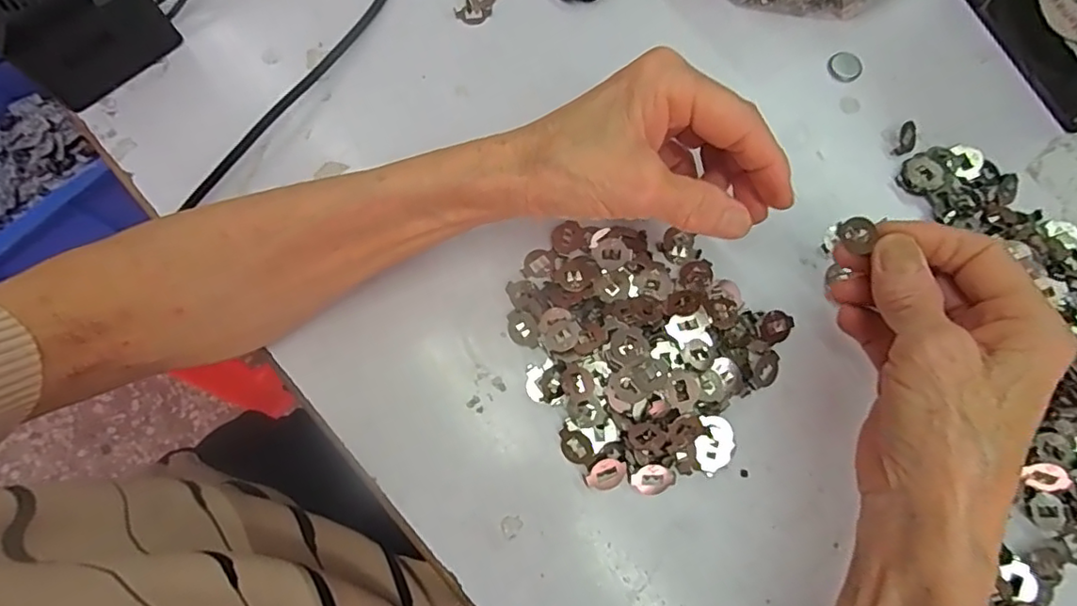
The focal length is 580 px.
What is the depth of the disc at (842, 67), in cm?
34.4
